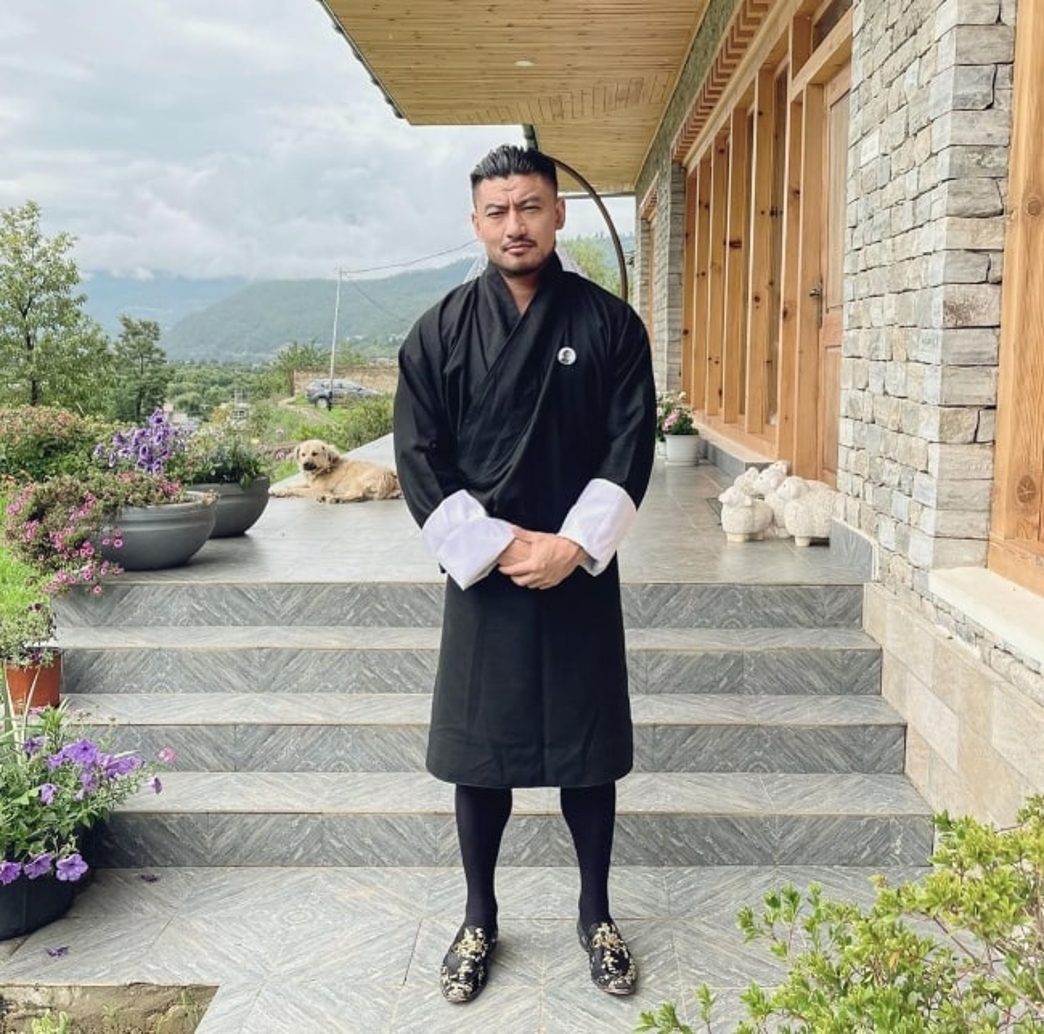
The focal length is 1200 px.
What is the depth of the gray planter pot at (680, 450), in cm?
867.2
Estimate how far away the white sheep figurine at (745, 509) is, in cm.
492.6
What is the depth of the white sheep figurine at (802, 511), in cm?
477.0
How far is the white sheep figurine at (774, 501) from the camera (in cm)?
524.2
